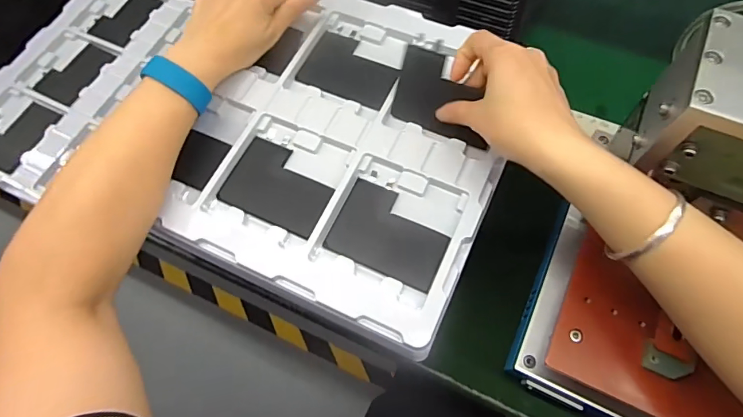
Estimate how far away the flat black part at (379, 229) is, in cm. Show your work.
Edge pixels: (340, 211), (443, 258)
Physical size ≈ 8.9 cm
Size in the image = √((443 - 340)² + (258 - 211)²) = 113 px
Focal length ≈ 450 px
Distance from the camera = focal length · physical size / size in the image = 450 · 8.9 / 113 = 35.4 cm
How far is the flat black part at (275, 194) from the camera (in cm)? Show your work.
Edge pixels: (234, 166), (323, 211)
Physical size ≈ 8.2 cm
Size in the image = √((323 - 234)² + (211 - 166)²) = 100 px
Distance from the camera = focal length · physical size / size in the image = 450 · 8.2 / 100 = 36.9 cm
